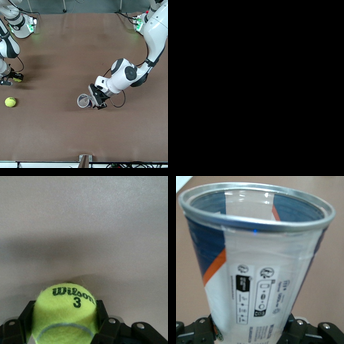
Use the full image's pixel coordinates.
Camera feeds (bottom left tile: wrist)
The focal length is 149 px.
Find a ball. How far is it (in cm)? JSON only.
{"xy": [65, 307], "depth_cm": 12.2}
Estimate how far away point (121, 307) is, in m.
0.18
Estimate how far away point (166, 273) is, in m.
0.17
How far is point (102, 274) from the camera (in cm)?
16.8
